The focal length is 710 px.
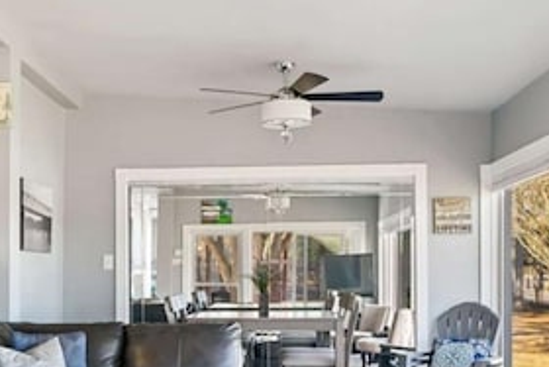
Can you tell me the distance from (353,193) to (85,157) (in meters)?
2.36

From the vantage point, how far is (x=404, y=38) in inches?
175

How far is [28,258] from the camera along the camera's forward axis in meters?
4.93

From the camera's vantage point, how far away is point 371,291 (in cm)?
654

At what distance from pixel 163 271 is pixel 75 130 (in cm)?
150

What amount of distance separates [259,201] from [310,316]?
3.71ft

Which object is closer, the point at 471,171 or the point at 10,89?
the point at 10,89

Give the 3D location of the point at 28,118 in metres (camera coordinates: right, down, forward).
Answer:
(-1.78, -0.46, 5.08)

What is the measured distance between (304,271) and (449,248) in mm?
1312

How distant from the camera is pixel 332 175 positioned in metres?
6.15

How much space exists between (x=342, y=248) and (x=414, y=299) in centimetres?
82

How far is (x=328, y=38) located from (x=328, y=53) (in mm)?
308

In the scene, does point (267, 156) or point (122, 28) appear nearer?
point (122, 28)

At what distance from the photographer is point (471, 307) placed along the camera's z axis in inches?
232

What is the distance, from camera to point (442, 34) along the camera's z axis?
4350 mm

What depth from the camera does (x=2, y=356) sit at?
350cm

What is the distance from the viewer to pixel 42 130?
5.42 m

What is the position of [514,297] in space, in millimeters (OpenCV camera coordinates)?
(1949, 936, 5847)

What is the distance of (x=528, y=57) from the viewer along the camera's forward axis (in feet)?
15.5

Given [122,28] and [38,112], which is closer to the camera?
[122,28]

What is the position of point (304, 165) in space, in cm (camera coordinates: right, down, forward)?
(25, -14, 614)

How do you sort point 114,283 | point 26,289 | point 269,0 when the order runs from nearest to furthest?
point 269,0 < point 26,289 < point 114,283

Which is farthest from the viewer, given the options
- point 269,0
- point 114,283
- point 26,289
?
point 114,283
